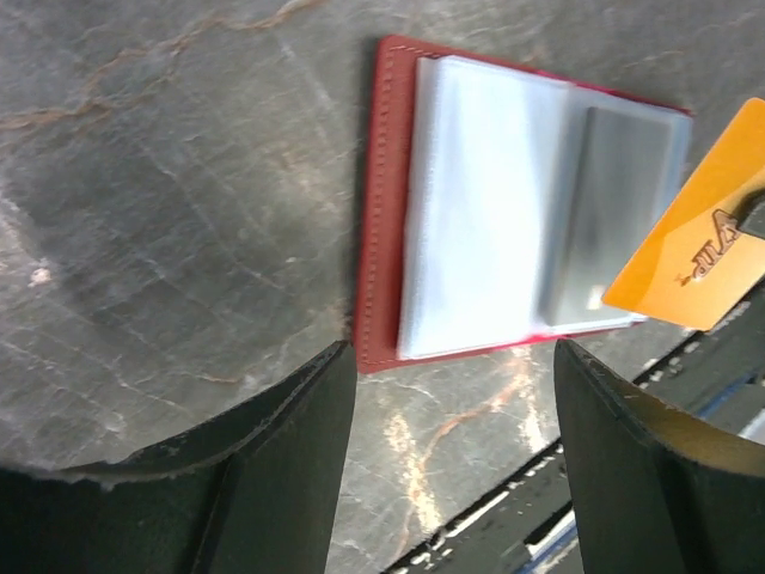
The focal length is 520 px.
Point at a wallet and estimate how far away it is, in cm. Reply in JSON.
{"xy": [527, 160], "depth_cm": 17.7}
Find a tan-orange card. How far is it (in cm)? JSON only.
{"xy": [696, 266], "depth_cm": 18.8}
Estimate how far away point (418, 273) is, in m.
0.16
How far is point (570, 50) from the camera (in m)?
0.19
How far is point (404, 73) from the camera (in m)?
0.15
